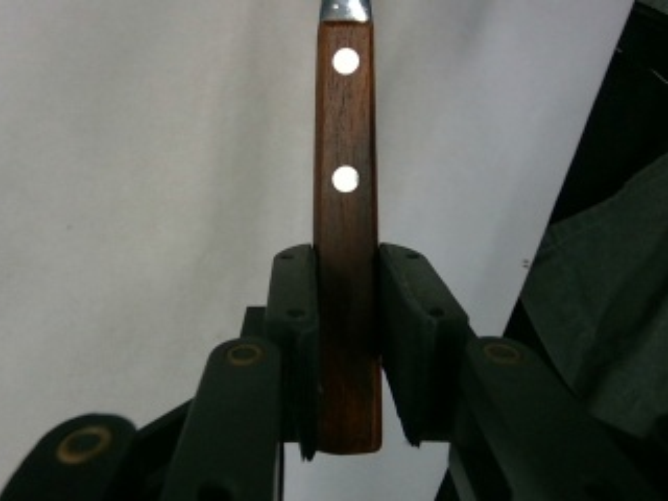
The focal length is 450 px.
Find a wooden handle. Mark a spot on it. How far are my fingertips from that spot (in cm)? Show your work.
Where the fingertips would meet: at (350, 276), depth ≈ 11.2 cm
Wooden handle: at (349, 422), depth ≈ 8.7 cm
Forward = object depth − fingertip depth = 8.7 − 11.2 = -2.5 cm
Right of the fingertips ≈ -0.2 cm
Down from the fingertips ≈ 2.7 cm
Distance = √(forward² + right² + down²) = √((-2.5)² + (-0.2)² + 2.7²) = 3.7 cm
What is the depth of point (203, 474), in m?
0.05
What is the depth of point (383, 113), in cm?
15.0
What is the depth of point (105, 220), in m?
0.14
